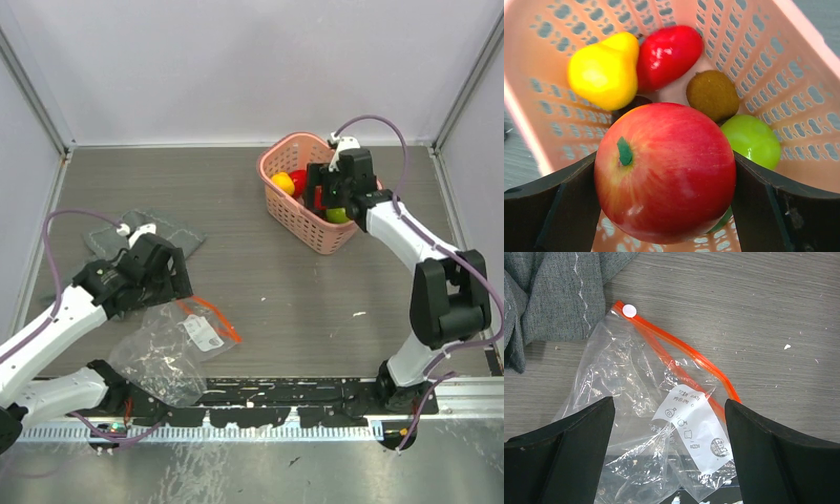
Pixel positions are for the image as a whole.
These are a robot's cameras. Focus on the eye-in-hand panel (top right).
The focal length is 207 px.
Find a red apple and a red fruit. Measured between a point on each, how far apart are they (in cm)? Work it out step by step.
Red apple: at (664, 170), depth ≈ 8.6 cm
Red fruit: at (666, 52), depth ≈ 23.1 cm
Offset in the image plane ≈ 10.3 cm
Depth offset = 23.1 − 8.6 = 14.5 cm
Straight-line distance = √(offset in the image plane² + depth offset²) = √(10.3² + 14.5²) = 17.8 cm
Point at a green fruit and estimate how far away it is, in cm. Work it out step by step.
Pixel: (751, 139)
Edges: (722, 124), (780, 152)
Size in the image = √((780 − 722)² + (152 − 124)²) = 64 px
Actual size ≈ 6.3 cm
Distance from the camera = focal length × actual size / size in the image = 207 × 6.3 / 64 = 20.4 cm
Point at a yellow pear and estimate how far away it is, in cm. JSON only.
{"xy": [604, 71], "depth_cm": 18.8}
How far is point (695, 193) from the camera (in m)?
0.088
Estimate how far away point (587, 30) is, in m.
0.203
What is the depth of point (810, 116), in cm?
15.1
